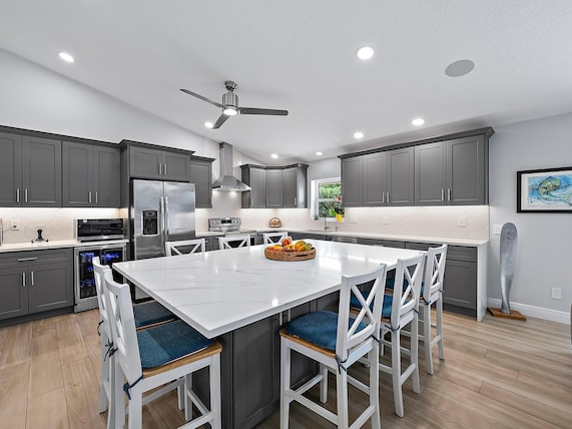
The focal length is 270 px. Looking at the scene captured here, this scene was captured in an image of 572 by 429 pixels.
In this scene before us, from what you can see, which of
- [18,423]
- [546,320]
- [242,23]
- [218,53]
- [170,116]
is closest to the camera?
[18,423]

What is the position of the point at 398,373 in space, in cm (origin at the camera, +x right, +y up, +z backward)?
(73, -103, -177)

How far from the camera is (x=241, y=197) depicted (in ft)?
19.8

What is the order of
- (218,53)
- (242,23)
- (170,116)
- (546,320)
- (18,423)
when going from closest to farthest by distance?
(18,423) → (242,23) → (218,53) → (546,320) → (170,116)

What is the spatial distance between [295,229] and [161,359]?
5072mm

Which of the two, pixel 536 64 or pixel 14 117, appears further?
pixel 14 117

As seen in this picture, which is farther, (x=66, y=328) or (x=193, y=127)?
(x=193, y=127)

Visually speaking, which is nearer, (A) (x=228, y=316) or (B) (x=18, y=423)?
(A) (x=228, y=316)

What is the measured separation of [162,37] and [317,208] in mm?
4159

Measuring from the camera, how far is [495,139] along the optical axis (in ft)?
12.0

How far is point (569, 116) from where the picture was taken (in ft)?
10.5

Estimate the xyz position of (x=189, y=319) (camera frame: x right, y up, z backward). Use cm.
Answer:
(-39, -43, -108)

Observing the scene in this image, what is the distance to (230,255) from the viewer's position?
101 inches

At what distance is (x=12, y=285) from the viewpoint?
3.05 meters

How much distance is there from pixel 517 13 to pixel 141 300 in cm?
509

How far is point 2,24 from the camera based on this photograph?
2.97m

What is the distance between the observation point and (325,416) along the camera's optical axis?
4.62 feet

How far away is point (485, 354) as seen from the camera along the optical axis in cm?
256

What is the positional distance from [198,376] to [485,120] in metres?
4.26

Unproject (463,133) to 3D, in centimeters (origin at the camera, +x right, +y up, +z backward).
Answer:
(233, 106, -362)

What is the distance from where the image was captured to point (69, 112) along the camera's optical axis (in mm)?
3913

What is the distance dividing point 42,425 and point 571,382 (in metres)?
3.76

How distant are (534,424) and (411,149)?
3331 millimetres
